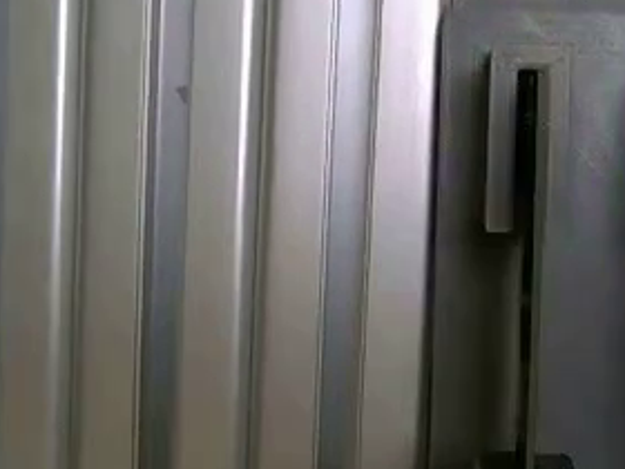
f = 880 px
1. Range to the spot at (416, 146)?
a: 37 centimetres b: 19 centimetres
b
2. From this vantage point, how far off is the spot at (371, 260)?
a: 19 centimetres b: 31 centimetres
a
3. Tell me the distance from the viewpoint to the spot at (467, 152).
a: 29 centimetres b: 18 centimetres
b
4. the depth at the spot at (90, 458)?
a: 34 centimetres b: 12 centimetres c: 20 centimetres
c
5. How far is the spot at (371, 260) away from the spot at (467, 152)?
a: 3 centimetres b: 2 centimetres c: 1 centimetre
a
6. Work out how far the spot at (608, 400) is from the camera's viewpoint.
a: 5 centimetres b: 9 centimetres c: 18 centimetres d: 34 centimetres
c
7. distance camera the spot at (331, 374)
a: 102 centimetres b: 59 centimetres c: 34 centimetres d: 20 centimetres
d
